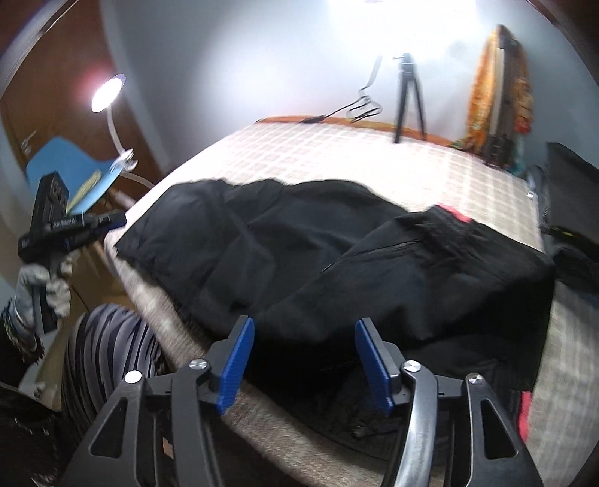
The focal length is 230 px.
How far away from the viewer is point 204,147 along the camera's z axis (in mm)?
1071

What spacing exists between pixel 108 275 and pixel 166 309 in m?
1.259

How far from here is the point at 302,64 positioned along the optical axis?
0.464 m

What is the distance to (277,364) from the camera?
0.158m

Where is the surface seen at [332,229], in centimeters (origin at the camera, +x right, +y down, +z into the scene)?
(3.3, -3.2, 24.7)

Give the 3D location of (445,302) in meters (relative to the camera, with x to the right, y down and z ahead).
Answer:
(0.129, 0.039, 0.176)

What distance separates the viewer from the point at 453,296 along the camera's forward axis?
0.574ft

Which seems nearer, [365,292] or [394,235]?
[365,292]

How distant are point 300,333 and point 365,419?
83 mm

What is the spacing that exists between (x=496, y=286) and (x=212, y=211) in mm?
337

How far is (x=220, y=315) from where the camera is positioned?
204mm

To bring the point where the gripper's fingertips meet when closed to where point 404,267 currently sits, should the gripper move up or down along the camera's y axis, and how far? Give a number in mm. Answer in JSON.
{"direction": "up", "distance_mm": 29}

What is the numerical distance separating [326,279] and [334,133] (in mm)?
425

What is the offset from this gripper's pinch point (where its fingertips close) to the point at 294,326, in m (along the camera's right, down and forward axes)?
(-0.005, 0.008, 0.018)

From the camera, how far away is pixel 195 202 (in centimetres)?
31.9

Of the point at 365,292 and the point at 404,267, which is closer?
the point at 365,292

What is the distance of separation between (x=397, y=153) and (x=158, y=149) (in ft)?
5.690

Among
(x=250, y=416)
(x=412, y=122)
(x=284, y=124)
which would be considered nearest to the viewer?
(x=250, y=416)

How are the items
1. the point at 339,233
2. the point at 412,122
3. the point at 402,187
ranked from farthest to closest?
the point at 412,122
the point at 402,187
the point at 339,233

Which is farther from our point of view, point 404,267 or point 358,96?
point 358,96

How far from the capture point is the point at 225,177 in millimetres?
407

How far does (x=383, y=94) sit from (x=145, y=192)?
5.517 feet

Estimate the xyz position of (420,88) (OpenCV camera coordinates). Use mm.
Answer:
(271, -388, 366)

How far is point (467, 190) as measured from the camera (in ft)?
0.917

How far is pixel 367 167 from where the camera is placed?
1.141 feet

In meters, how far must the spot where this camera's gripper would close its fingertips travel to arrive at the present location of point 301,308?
0.025

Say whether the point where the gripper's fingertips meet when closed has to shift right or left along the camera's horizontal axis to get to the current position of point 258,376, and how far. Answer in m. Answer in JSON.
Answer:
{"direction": "left", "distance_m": 0.035}
